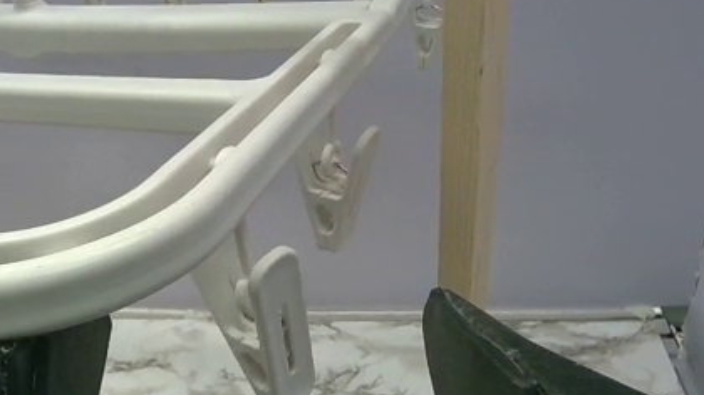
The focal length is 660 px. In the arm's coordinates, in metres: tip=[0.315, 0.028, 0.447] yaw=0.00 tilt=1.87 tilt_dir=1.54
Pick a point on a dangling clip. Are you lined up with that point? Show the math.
Dangling clip: at (282, 318)
Going straight down, the gripper lands at: (261, 306)
Gap right in the picture ≈ 0.004 m
Gap up in the picture ≈ 0.008 m
Picture right, in the arm's axes = (cos(yaw), sin(yaw)) = (cos(0.00), sin(0.00)) = (1.000, 0.000)
Picture up, in the arm's axes = (-sin(yaw), cos(yaw)) = (0.000, 1.000)
Move = gap right × picture right + gap up × picture up = 0.004 × (1.000, 0.000) + 0.008 × (0.000, 1.000) = (0.004, 0.008) m
New position = tip + move = (0.315, 0.028) + (0.004, 0.008) = (0.319, 0.036) m
Length of the move = √(0.004² + 0.008²) = 0.009 m
Lined up (within 0.02 m)? 0.009 < 0.02, so yes
